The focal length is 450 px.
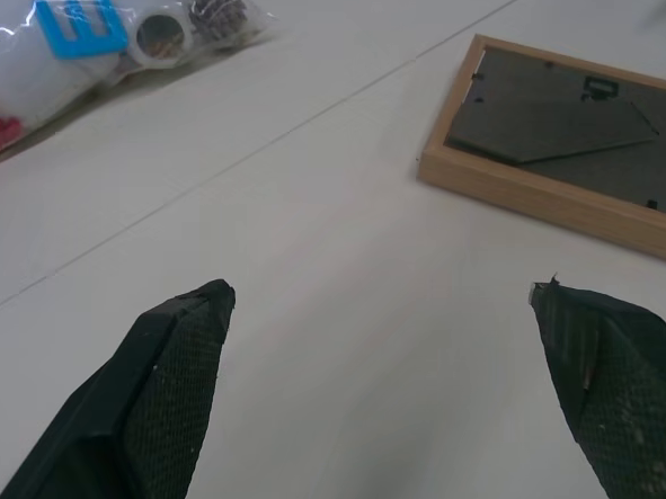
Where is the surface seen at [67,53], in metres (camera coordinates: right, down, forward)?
(-0.158, -0.117, 0.267)

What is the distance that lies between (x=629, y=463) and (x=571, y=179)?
0.651 feet

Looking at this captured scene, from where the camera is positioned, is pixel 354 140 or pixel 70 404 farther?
pixel 354 140

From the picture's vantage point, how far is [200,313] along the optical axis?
0.08 metres

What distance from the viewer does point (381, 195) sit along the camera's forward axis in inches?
10.54

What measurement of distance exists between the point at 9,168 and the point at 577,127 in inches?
13.79

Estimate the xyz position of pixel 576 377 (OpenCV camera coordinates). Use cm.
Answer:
(4.5, 2.4, 7.9)

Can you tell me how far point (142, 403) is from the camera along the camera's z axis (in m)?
0.06

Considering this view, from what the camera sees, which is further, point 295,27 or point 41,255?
point 295,27

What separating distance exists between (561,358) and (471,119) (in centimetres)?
19.4

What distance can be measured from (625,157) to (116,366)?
0.877ft

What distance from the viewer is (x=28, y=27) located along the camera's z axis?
0.836 feet

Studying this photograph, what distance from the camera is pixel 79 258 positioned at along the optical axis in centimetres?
25.2

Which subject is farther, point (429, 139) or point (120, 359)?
point (429, 139)

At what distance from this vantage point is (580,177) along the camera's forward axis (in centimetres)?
23.2

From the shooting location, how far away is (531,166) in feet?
0.78

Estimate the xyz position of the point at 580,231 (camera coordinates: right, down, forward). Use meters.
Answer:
(0.139, -0.010, 0.244)

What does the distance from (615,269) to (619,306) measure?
196 millimetres

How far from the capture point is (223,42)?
0.33 m

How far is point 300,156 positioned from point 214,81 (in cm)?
10.0

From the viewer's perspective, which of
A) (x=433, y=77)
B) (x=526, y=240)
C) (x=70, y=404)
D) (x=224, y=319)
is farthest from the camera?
(x=433, y=77)

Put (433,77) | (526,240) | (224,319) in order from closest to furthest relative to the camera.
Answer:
1. (224,319)
2. (526,240)
3. (433,77)

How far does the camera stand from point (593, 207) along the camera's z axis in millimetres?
225
